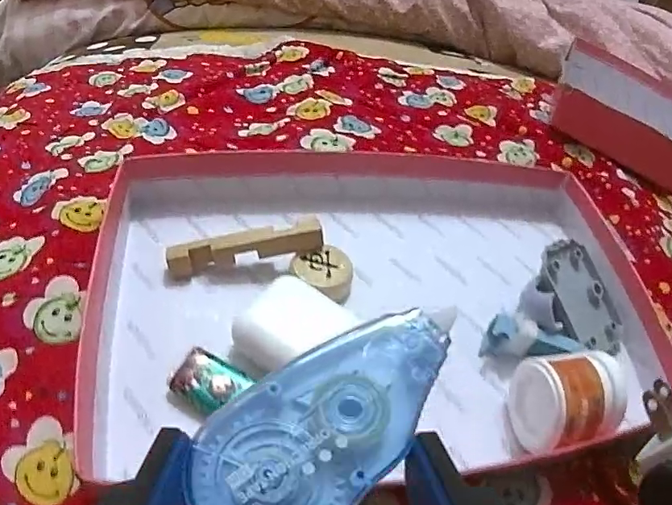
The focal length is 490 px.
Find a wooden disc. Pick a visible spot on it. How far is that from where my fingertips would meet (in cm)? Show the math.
Where the fingertips would meet: at (292, 442), depth ≈ 13.1 cm
Wooden disc: at (321, 272), depth ≈ 23.3 cm
Ahead = object depth - fingertip depth = 23.3 - 13.1 = 10.2 cm
Right of the fingertips ≈ 1.4 cm
Down from the fingertips ≈ -5.5 cm
Total distance = √(ahead² + right² + down²) = √(10.2² + 1.4² + (-5.5)²) = 11.7 cm
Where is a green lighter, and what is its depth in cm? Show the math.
Location: (209, 381)
Edges: (192, 408), (226, 360)
Span in pixels = √((226 - 192)² + (408 - 360)²) = 59 px
Actual span ≈ 2.4 cm
Distance from the camera = focal length × actual span / span in pixels = 490 × 2.4 / 59 = 19.9 cm
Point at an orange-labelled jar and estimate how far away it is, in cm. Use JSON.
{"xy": [570, 401], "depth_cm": 17.1}
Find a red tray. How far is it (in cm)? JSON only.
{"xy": [94, 328], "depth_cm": 19.0}
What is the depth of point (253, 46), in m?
0.511
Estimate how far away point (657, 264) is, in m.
0.287
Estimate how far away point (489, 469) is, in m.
0.165
